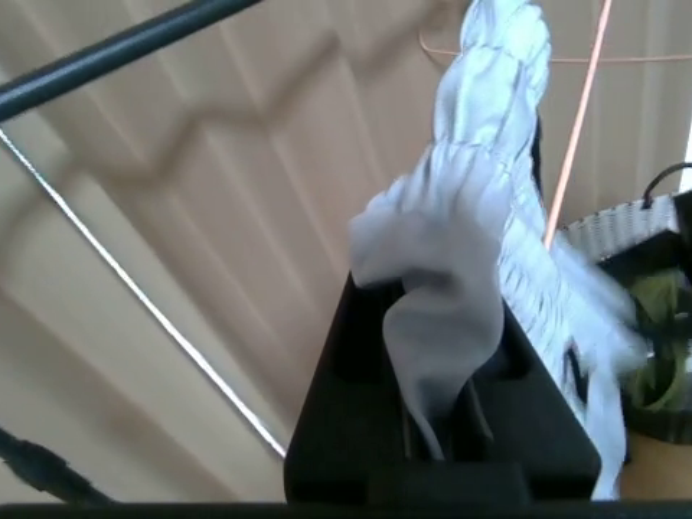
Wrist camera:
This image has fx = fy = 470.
How far back from the lens is the spot at pixel (273, 20)?
A: 0.067 m B: 0.138 m C: 0.589 m D: 0.285 m
C
How far does the spot at pixel (280, 381) lie from the point of view of this shot?
A: 0.410 m B: 0.843 m
B
What is the distance between the camera and the spot at pixel (325, 304)?
A: 0.460 m B: 0.818 m
B
Say how far the spot at pixel (325, 304) is from the spot at pixel (142, 310).
A: 0.210 m B: 0.102 m C: 0.146 m D: 0.301 m
D
Where along the depth axis is the spot at pixel (234, 55), counting from the camera?
A: 0.360 m B: 0.587 m C: 1.566 m D: 0.959 m
B
How far apart, point to point, are the spot at pixel (273, 20) and the spot at pixel (169, 387)?
A: 0.540 m B: 0.375 m
A
the spot at pixel (169, 387) or the spot at pixel (94, 214) nearer to camera
A: the spot at pixel (94, 214) B: the spot at pixel (169, 387)
A
How far into the scene is the spot at pixel (142, 310), counting from the camera?
A: 0.624 m B: 1.345 m
A
